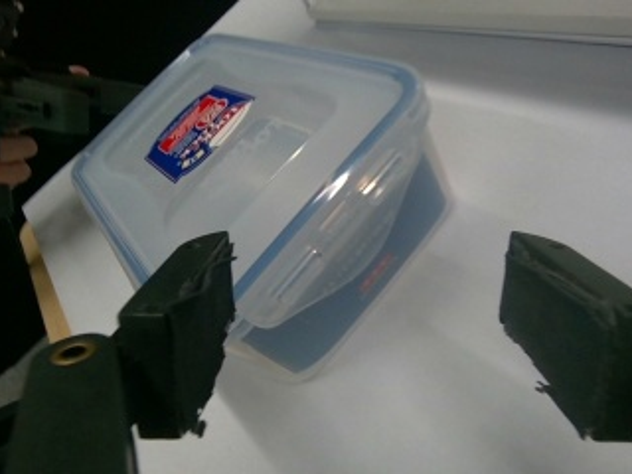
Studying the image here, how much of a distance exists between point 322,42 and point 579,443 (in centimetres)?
31.1

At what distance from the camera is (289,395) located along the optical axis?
7.36 inches

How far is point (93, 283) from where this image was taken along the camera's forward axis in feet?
1.020

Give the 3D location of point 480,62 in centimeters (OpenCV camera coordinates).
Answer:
(9.4, -9.9, 23.9)

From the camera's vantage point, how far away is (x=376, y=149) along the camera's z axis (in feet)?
0.470

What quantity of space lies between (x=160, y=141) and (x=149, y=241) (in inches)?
2.60

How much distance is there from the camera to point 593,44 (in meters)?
0.206

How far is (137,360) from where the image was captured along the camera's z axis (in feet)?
0.226

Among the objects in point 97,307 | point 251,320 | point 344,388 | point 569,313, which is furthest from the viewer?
point 97,307

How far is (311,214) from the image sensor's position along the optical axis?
139 millimetres

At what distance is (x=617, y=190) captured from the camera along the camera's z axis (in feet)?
0.539

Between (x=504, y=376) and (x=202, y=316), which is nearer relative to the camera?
(x=202, y=316)

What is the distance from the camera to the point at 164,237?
177 mm

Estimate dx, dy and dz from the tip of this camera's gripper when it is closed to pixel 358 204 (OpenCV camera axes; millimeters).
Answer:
(2, -18, 35)

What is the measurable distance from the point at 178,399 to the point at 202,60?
222 millimetres

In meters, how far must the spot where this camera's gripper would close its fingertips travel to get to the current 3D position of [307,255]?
0.035

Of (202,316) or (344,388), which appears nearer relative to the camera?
(202,316)

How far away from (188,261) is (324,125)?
3.86 inches

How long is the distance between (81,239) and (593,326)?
0.369 meters

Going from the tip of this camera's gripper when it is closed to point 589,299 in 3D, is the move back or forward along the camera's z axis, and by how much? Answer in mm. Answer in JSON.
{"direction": "back", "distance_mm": 42}

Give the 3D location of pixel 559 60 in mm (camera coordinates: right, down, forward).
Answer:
(124, -90, 212)

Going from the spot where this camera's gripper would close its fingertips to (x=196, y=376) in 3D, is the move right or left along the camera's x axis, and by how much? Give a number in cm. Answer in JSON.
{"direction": "left", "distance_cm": 3.4}

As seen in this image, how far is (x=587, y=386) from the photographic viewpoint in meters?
0.071

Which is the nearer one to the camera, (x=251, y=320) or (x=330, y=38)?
(x=251, y=320)

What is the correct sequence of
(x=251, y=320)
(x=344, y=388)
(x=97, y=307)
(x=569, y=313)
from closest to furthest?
1. (x=569, y=313)
2. (x=251, y=320)
3. (x=344, y=388)
4. (x=97, y=307)

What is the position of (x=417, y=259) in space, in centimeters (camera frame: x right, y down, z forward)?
(4.6, 1.0, 19.2)

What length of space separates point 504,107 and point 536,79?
0.069 feet
